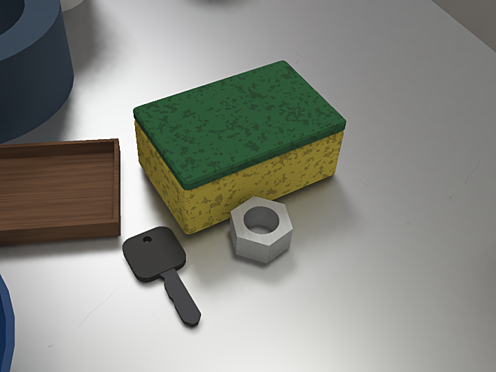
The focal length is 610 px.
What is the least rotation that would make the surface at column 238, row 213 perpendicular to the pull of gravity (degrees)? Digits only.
0
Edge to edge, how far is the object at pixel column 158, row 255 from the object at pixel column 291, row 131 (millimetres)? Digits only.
5
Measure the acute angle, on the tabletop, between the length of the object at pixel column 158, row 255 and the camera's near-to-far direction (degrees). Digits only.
33
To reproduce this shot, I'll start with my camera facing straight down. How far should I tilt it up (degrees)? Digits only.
43
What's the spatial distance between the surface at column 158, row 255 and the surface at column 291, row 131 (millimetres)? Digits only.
83
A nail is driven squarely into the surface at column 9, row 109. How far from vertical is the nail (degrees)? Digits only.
90
